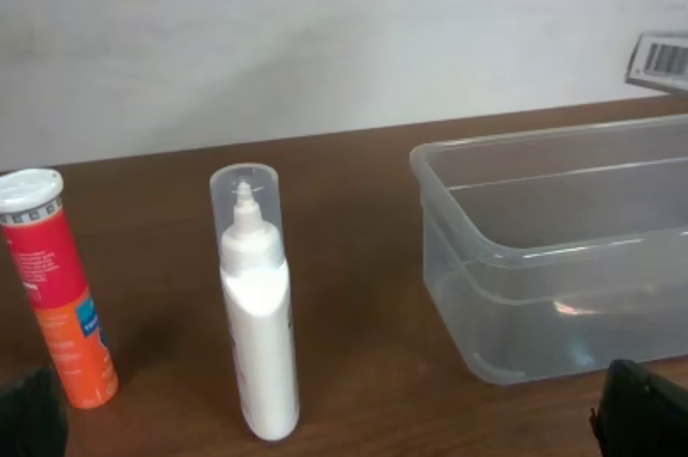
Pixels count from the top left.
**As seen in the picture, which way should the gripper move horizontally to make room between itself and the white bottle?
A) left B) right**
B

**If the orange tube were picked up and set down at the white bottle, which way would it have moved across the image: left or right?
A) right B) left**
A

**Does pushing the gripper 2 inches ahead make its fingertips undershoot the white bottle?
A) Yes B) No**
A

